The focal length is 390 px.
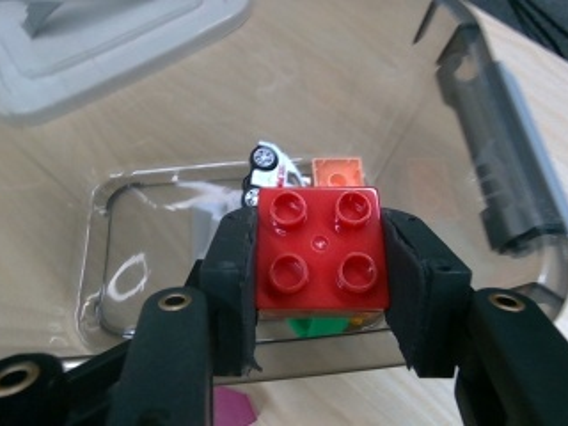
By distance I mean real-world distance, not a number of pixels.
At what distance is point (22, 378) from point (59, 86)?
0.976 feet

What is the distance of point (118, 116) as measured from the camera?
0.967 ft

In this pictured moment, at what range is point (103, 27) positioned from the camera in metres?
0.320

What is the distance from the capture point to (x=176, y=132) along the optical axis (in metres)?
0.290

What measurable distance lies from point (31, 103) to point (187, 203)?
144 millimetres

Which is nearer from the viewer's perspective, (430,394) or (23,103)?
(430,394)

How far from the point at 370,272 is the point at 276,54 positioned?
27.8 centimetres

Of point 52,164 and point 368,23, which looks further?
point 368,23

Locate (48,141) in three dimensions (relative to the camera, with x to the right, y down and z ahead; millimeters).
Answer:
(-176, -54, 287)

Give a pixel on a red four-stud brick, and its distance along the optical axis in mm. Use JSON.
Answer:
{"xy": [320, 249], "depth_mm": 97}

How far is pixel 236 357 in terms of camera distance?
77 mm

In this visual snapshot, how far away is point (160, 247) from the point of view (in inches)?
9.98

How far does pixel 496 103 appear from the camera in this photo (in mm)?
152

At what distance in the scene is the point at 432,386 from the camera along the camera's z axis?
0.224m

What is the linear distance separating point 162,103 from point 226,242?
249 millimetres

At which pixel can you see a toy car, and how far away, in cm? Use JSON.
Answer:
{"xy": [268, 167], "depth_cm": 22.5}

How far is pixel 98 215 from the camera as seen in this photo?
262mm

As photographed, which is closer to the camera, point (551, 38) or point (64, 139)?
point (64, 139)

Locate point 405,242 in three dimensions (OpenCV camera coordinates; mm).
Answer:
(27, 7, 86)
